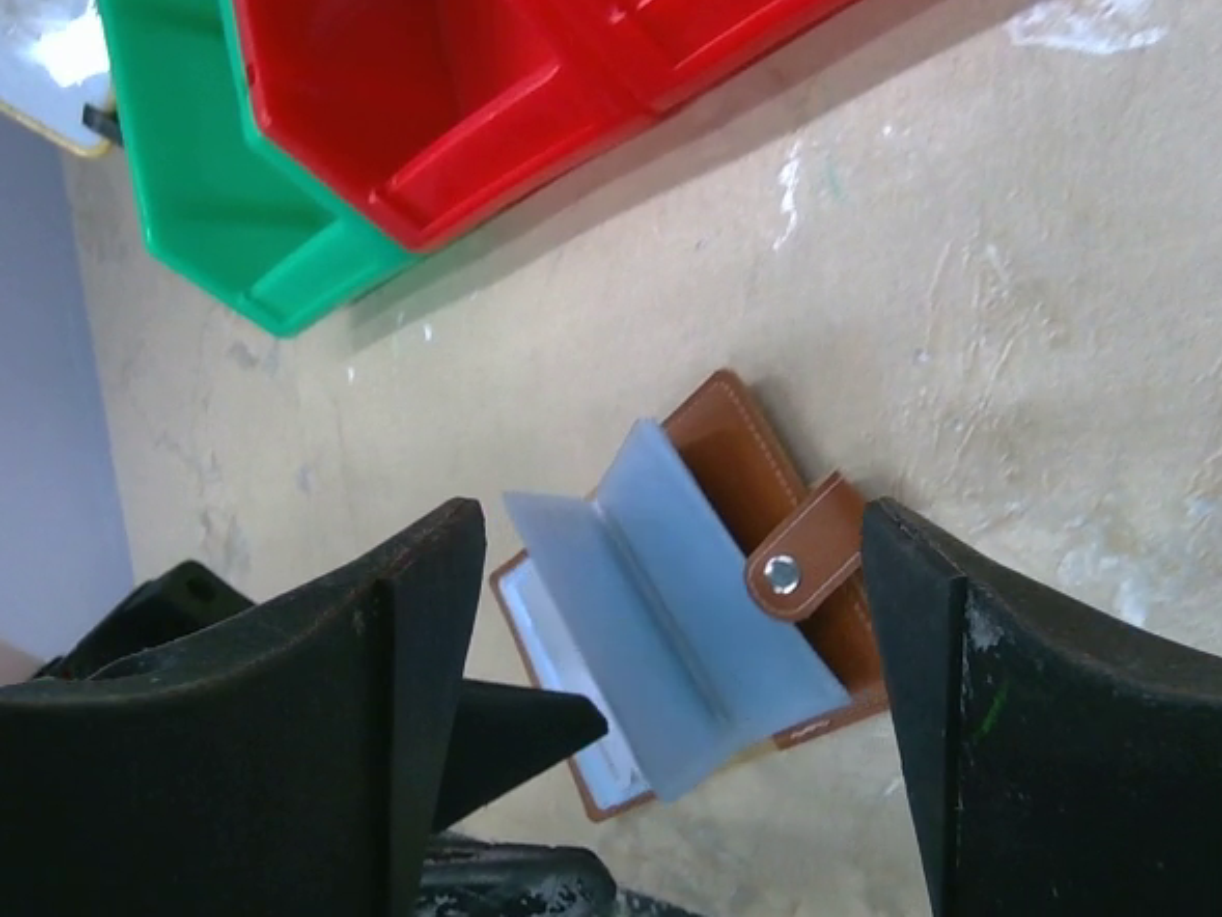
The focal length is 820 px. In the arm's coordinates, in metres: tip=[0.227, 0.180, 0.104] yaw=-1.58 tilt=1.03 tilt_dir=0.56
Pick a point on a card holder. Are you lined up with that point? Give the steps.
Card holder: pixel (689, 596)
Where the gripper would land, going straight down: (902, 466)
Gap right in the image ≈ -0.060 m
Gap up in the image ≈ -0.043 m
Image right, in the arm's axes = (cos(yaw), sin(yaw)) = (cos(-1.58), sin(-1.58)) = (-0.009, -1.000)
Image up, in the arm's axes = (-sin(yaw), cos(yaw)) = (1.000, -0.009)
Move = gap right × image right + gap up × image up = -0.060 × (-0.009, -1.000) + (-0.043) × (1.000, -0.009) = (-0.042, 0.060) m
Goal = tip + move = (0.227, 0.180) + (-0.042, 0.060) = (0.185, 0.240) m
Length of the move = √((-0.042)² + 0.060²) = 0.073 m
Lined up (within 0.02 m)? 0.073 ≥ 0.02, so no
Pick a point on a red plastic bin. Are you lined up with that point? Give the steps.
Red plastic bin: pixel (407, 77)
Where the gripper would land, going straight down: (902, 466)
Gap right in the image ≈ -0.177 m
Gap up in the image ≈ 0.131 m
Image right, in the arm's axes = (cos(yaw), sin(yaw)) = (cos(-1.58), sin(-1.58)) = (-0.009, -1.000)
Image up, in the arm's axes = (-sin(yaw), cos(yaw)) = (1.000, -0.009)
Move = gap right × image right + gap up × image up = -0.177 × (-0.009, -1.000) + 0.131 × (1.000, -0.009) = (0.133, 0.176) m
Goal = tip + move = (0.227, 0.180) + (0.133, 0.176) = (0.360, 0.356) m
Length of the move = √(0.133² + 0.176²) = 0.221 m
Lined up (within 0.02 m)? 0.221 ≥ 0.02, so no
